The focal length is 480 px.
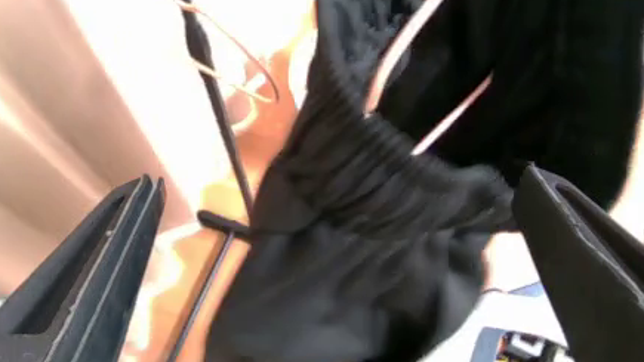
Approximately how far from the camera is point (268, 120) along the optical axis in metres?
1.595

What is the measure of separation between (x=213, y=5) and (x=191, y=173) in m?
0.487

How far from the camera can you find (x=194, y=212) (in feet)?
4.580

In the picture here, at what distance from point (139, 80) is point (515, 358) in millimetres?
1004

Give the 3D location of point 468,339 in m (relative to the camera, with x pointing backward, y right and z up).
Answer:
(-1.025, 0.309, -0.336)

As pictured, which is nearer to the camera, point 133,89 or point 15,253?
point 15,253

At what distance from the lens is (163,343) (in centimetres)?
126.6

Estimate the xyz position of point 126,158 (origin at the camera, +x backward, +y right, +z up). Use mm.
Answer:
(-1022, -418, 47)

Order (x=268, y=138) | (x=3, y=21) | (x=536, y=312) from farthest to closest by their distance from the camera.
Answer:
(x=268, y=138)
(x=536, y=312)
(x=3, y=21)

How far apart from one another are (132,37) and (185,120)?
0.324m

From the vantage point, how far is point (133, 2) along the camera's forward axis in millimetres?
879

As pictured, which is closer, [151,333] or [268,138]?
[151,333]

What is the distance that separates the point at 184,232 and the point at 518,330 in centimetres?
92.2

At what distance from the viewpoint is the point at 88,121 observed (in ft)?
2.898

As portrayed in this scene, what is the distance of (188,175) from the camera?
141.0 cm

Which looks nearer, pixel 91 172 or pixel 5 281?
pixel 5 281

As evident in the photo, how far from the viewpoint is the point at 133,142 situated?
3.258 feet

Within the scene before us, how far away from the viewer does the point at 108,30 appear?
0.849m

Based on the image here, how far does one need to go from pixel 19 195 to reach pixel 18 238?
0.261 ft

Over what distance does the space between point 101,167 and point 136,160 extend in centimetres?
7.4

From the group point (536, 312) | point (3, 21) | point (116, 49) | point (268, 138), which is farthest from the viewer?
point (268, 138)

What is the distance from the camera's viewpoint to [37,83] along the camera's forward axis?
2.482 feet

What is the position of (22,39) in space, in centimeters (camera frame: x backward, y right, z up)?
(-68.3, -42.7, 20.3)
